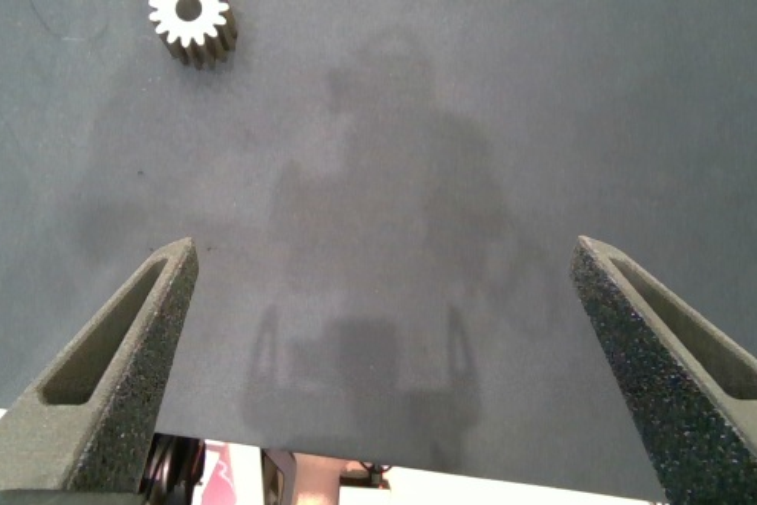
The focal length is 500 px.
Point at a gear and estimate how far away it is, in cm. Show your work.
Location: (190, 37)
Edge pixels: (159, 34), (236, 34)
Apparent size = 236 - 159 = 77 px
Actual size ~ 4.1 cm
Depth = focal length * actual size / apparent size = 500 * 4.1 / 77 = 26.6 cm
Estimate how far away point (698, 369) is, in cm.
8.2
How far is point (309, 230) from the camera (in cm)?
28.3
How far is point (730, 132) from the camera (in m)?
0.289
